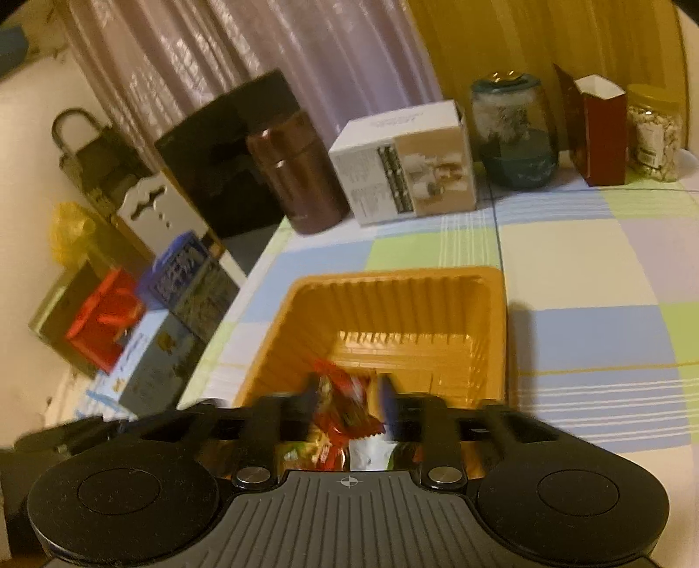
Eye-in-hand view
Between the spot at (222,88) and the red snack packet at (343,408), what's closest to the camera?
the red snack packet at (343,408)
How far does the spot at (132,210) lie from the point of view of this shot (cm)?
105.2 centimetres
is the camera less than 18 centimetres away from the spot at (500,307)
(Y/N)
N
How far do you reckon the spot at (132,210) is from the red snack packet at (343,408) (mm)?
1244 millimetres
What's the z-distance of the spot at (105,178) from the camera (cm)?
147.0 centimetres
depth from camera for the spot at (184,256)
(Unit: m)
0.794 metres
